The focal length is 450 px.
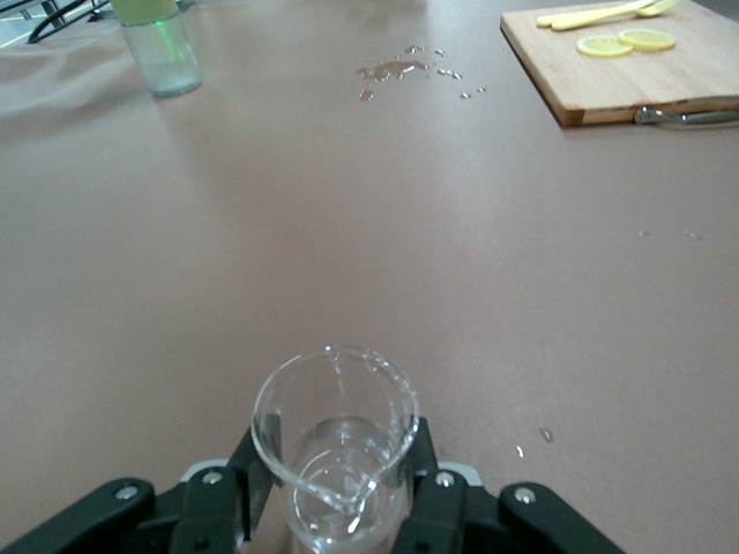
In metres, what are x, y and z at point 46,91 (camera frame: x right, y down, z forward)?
(-0.463, -0.267, 0.630)

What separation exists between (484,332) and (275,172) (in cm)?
24.5

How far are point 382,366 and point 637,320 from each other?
0.142 meters

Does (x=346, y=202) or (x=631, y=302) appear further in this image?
(x=346, y=202)

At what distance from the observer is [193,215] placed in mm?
358

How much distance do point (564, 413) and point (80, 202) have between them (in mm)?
415

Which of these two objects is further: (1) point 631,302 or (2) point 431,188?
(2) point 431,188

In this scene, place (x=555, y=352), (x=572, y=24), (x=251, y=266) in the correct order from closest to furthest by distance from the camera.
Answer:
(x=555, y=352)
(x=251, y=266)
(x=572, y=24)

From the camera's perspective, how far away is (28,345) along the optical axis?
270 millimetres

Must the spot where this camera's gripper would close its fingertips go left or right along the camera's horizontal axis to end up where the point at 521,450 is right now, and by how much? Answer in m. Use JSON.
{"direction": "right", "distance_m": 0.076}

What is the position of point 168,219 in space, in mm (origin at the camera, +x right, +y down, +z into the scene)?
(-164, -47, 357)

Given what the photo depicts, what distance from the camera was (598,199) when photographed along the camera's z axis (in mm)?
319

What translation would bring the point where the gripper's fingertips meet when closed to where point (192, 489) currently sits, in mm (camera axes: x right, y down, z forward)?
(-35, -6, -52)

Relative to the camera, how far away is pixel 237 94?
1.798 feet

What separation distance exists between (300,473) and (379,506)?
0.037 meters

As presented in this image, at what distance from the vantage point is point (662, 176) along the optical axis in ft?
1.089

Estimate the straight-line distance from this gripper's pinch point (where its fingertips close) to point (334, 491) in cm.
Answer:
2.0

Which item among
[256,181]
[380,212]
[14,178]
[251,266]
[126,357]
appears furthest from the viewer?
[14,178]

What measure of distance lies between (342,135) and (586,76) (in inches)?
9.76

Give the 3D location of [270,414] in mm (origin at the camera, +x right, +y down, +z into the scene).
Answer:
(-36, 48, 158)

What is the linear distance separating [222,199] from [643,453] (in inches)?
13.12

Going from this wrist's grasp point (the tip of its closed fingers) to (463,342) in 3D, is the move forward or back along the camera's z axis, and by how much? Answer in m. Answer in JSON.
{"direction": "forward", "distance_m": 0.075}

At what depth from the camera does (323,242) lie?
31.4 centimetres

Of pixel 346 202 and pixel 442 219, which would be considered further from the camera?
pixel 346 202

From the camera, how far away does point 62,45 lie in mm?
819

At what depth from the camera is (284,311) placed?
10.64 inches

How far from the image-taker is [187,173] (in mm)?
410
